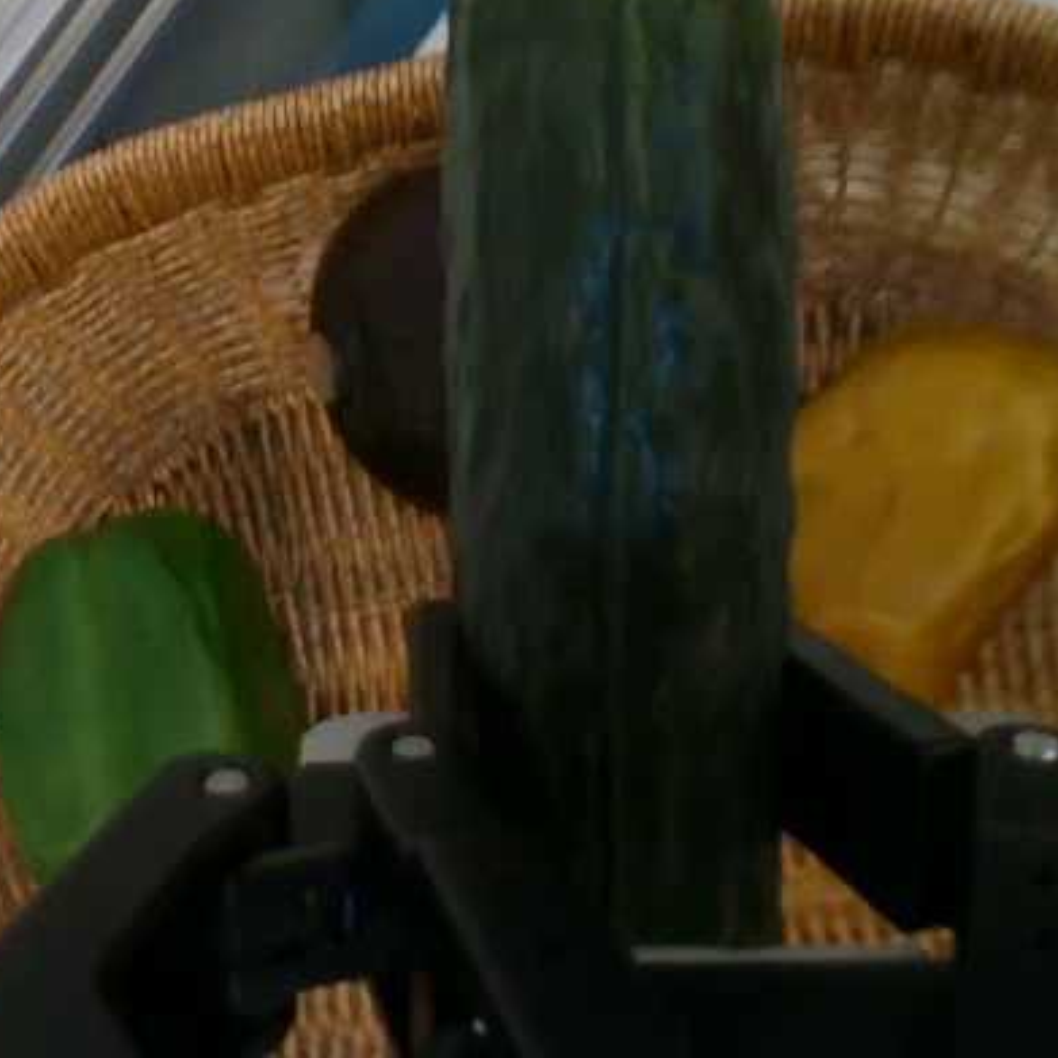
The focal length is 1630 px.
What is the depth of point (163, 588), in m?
0.359
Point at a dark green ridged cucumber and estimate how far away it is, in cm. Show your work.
Pixel: (621, 253)
Edges: (447, 354), (793, 348)
Size in the image = √((793 − 447)² + (354 − 348)²) = 346 px
Physical size ≈ 3.2 cm
Distance from the camera = focal length × physical size ÷ size in the image = 1630 × 3.2 ÷ 346 = 15.1 cm
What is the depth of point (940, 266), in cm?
37.6
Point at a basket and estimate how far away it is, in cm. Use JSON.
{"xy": [98, 361], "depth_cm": 42.1}
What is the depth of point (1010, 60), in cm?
32.8
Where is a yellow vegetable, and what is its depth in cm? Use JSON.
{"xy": [945, 461], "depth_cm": 31.9}
